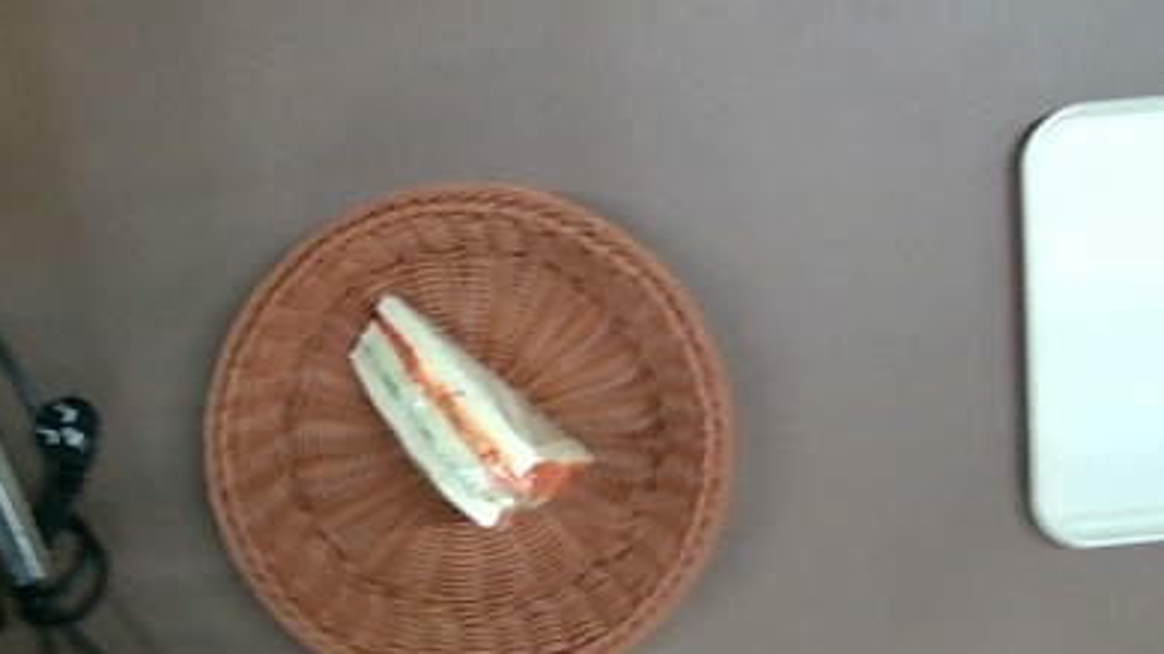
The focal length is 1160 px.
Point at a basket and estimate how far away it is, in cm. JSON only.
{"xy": [410, 595], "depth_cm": 69.2}
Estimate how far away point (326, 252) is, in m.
0.638
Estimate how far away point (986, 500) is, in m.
0.705
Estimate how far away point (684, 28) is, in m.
0.670
